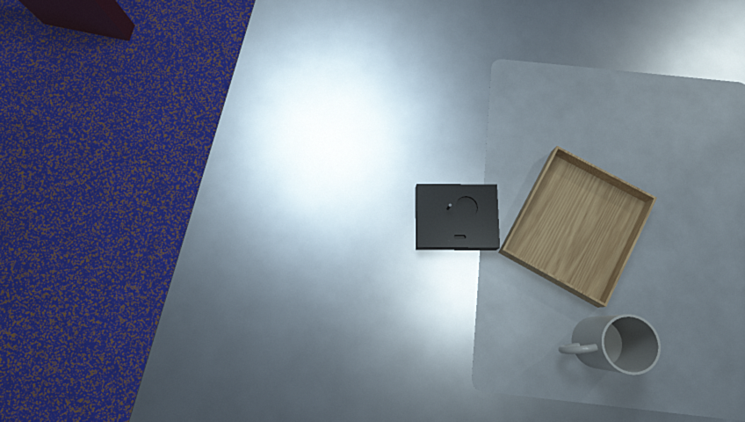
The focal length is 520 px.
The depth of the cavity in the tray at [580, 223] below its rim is 26 mm.
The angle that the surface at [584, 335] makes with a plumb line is 0°.
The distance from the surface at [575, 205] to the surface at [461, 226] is 183 mm.
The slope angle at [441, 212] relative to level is 1°.
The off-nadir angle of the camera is 13°.
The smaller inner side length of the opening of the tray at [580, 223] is 156 mm.
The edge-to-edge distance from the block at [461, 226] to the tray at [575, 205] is 4 mm.
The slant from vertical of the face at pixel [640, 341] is 0°.
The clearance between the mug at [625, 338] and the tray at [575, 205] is 13 mm.
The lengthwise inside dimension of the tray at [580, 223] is 176 mm.
